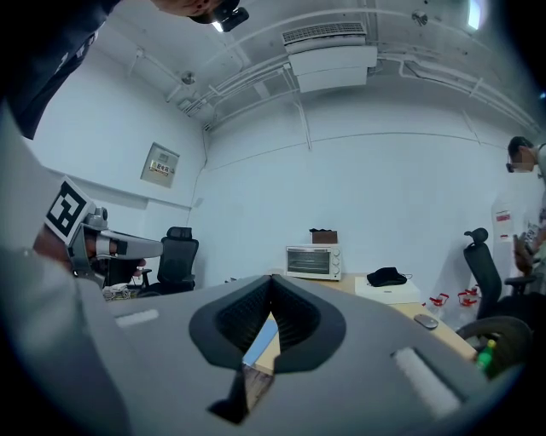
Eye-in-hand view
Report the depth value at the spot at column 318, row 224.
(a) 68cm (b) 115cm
(b) 115cm
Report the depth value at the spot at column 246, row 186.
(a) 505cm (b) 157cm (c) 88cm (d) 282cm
(b) 157cm
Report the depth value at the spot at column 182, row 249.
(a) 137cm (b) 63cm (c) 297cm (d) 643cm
(a) 137cm
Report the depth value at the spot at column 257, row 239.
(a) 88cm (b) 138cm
(b) 138cm
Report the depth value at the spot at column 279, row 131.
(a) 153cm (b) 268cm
(a) 153cm
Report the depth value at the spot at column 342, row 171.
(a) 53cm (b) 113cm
(b) 113cm
